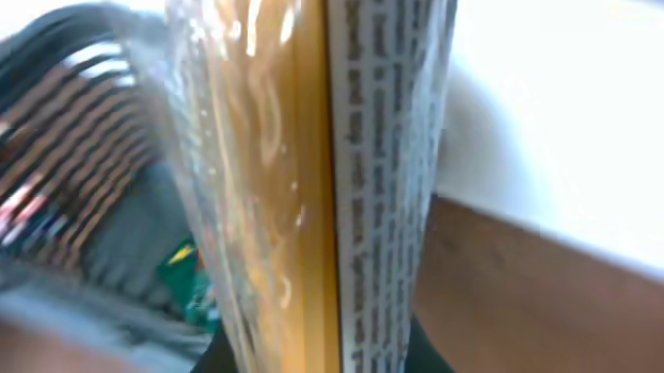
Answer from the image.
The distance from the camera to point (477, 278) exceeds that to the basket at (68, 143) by 4 in.
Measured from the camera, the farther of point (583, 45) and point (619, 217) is point (619, 217).
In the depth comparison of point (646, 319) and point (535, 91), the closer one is point (535, 91).
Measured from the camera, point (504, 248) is 23 in away.
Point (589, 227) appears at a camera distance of 22 in.
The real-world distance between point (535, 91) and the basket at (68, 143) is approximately 23 in.
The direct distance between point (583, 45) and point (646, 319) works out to 18 in.
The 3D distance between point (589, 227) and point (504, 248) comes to 5 in.
